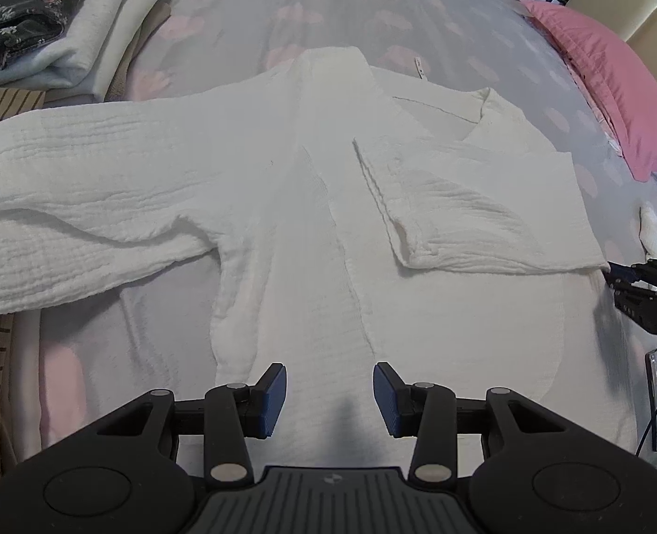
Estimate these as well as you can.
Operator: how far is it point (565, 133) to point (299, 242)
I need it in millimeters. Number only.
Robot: 573
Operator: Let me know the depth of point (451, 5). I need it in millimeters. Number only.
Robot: 644
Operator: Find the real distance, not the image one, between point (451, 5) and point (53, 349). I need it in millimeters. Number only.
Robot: 974
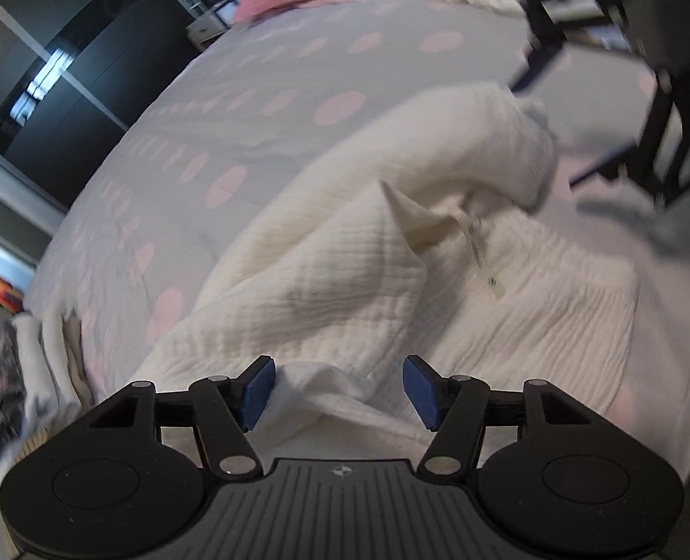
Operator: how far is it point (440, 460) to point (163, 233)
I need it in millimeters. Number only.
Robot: 494
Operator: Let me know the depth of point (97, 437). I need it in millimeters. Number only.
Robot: 58
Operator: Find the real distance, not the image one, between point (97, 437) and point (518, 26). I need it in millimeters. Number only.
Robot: 523
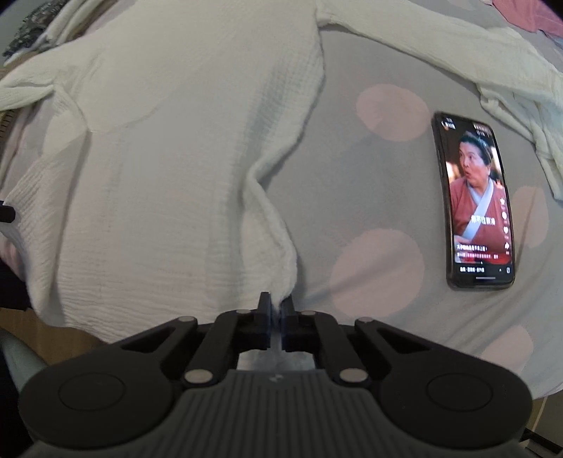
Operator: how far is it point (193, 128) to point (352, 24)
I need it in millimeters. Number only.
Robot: 228
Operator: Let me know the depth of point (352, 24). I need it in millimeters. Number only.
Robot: 232
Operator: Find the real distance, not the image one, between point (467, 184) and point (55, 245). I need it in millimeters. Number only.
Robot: 427
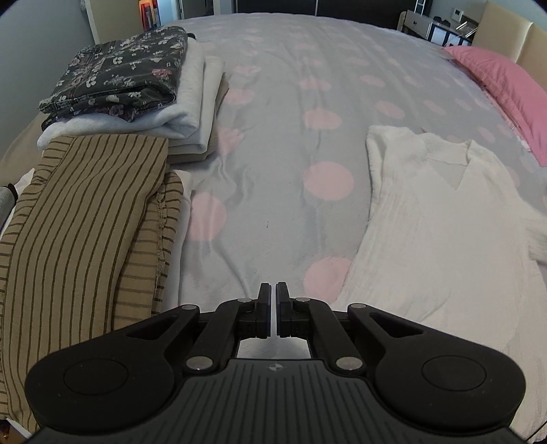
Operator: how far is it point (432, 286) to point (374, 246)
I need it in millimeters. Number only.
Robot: 92
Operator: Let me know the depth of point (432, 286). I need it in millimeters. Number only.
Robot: 264
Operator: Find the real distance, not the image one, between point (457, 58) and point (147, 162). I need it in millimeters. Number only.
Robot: 1341
